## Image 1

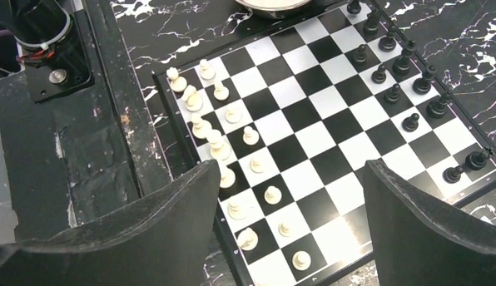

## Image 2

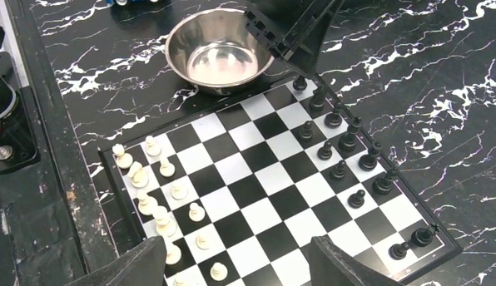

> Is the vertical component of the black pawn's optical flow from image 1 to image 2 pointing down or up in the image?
Down
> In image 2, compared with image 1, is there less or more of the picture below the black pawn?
Less
